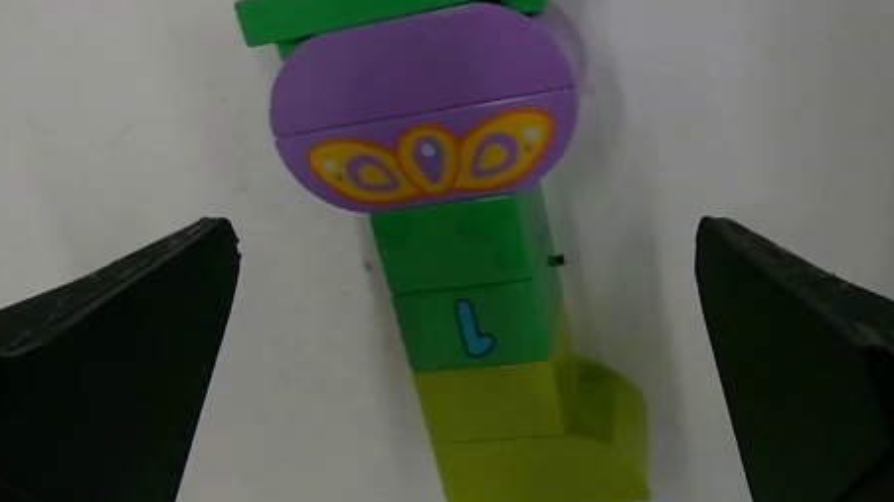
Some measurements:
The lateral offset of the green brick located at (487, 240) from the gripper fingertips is 5 mm to the right.
